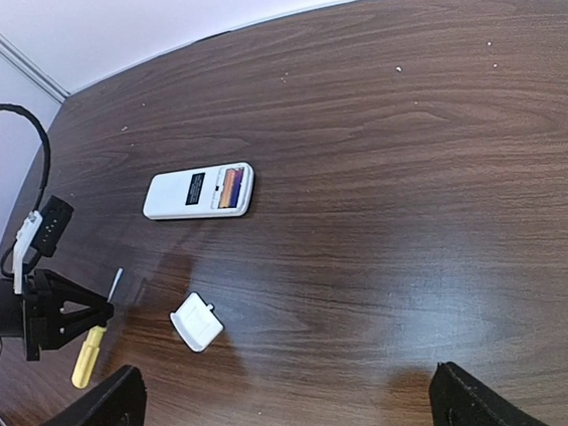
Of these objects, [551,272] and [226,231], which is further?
[226,231]

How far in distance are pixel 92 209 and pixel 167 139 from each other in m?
0.15

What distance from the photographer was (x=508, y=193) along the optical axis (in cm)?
23.6

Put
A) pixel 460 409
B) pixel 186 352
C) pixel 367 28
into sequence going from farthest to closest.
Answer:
1. pixel 367 28
2. pixel 186 352
3. pixel 460 409

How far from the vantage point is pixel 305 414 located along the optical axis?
0.23 meters

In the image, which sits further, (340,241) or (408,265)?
(340,241)

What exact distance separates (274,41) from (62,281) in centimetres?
40.3

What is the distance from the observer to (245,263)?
1.002 ft

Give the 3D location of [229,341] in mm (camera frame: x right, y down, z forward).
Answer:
(-47, 111, 278)

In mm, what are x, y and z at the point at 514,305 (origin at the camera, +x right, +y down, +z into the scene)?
(166, 68, 201)

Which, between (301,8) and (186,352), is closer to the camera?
(186,352)

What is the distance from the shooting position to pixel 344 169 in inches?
12.06

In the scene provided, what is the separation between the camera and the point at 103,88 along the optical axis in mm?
619

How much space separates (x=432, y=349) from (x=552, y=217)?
0.14m

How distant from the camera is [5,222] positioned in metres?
0.59

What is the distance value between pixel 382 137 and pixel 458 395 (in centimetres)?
26.3

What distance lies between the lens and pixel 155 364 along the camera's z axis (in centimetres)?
29.6

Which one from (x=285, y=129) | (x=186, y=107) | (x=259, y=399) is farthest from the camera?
(x=186, y=107)

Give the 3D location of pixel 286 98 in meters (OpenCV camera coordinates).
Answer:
(0.002, -0.131, 0.376)

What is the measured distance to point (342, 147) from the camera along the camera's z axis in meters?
0.32

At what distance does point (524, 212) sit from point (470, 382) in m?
0.21

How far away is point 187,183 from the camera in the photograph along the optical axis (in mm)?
353

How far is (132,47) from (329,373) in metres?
0.67
